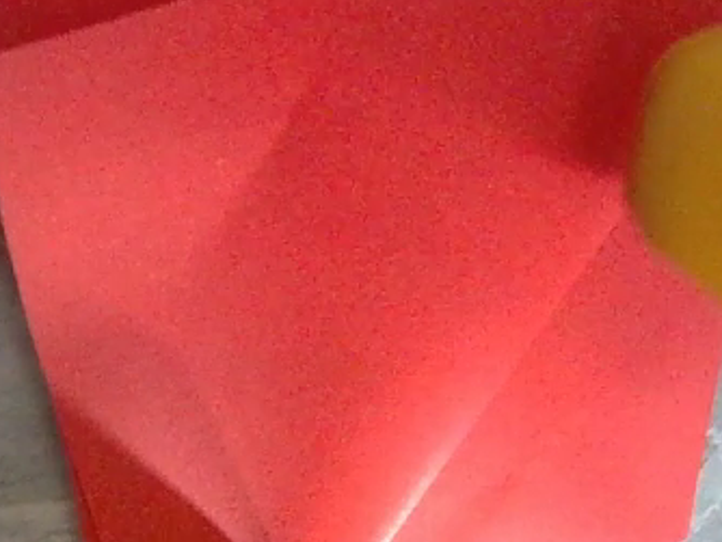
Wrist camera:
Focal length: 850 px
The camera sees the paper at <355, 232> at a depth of 7.9 cm.
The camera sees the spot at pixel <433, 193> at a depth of 8.3 cm.
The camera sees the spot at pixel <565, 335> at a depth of 10.4 cm.
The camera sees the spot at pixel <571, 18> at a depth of 8.4 cm.
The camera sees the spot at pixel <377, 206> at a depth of 8.0 cm.
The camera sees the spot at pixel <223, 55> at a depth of 6.7 cm.
